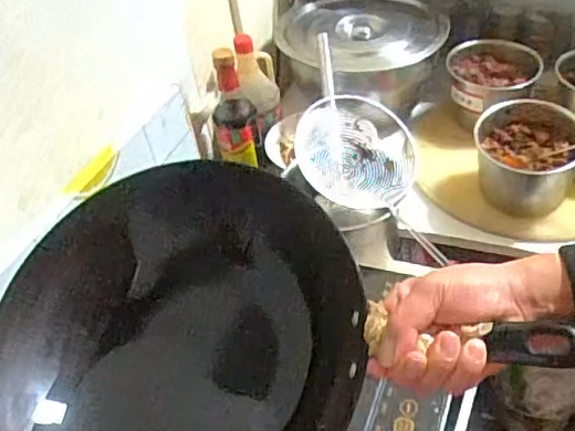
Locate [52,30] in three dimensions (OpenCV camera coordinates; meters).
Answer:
(-0.244, -0.195, 0.712)

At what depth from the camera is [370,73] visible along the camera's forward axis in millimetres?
980

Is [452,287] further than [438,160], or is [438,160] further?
[438,160]

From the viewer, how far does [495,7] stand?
1146mm

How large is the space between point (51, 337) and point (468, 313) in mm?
350

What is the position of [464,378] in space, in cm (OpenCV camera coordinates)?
(12.0, 11.0, 41.8)

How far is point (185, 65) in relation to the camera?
0.903 metres

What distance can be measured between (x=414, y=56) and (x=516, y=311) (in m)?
0.672

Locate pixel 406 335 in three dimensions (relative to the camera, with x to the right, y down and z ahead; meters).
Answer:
(0.081, 0.081, 0.425)

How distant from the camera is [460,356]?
416 mm

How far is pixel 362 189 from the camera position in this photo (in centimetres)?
85.8

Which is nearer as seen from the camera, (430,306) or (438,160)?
(430,306)

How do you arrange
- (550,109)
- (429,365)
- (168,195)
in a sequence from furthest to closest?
1. (550,109)
2. (168,195)
3. (429,365)

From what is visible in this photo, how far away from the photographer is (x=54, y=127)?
2.372ft

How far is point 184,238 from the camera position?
1.834 feet

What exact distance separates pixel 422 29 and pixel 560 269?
751 mm

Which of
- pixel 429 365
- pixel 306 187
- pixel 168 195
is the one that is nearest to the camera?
pixel 429 365

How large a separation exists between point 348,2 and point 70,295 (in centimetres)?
80.1

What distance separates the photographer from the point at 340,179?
862mm

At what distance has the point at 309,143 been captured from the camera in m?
0.861

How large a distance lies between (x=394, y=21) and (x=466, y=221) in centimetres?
39.0

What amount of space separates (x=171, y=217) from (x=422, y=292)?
0.762ft

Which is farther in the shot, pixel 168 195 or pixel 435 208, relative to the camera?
pixel 435 208
